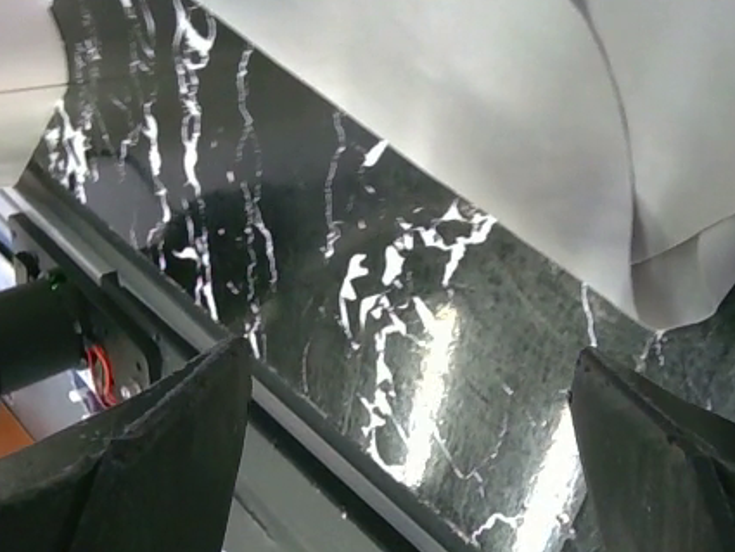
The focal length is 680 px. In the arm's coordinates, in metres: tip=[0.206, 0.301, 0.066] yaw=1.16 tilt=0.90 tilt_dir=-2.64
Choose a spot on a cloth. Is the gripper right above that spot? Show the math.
Cloth: at (626, 47)
Spot straight below the gripper: (543, 292)
Offset right in the picture: about 0.019 m
Offset up in the picture: about 0.064 m
Picture right, in the arm's axes = (cos(yaw), sin(yaw)) = (cos(1.16), sin(1.16)) = (0.399, 0.917)
Picture up, in the arm's axes = (-sin(yaw), cos(yaw)) = (-0.917, 0.399)
Move = offset right * picture right + offset up * picture up = 0.019 * (0.399, 0.917) + 0.064 * (-0.917, 0.399) = (-0.051, 0.043) m
Target = tip + move = (0.206, 0.301) + (-0.051, 0.043) = (0.155, 0.344) m
Distance to move = sqrt((-0.051)^2 + 0.043^2) = 0.067 m
Lined up (within 0.02 m)? 0.067 >= 0.02, so no
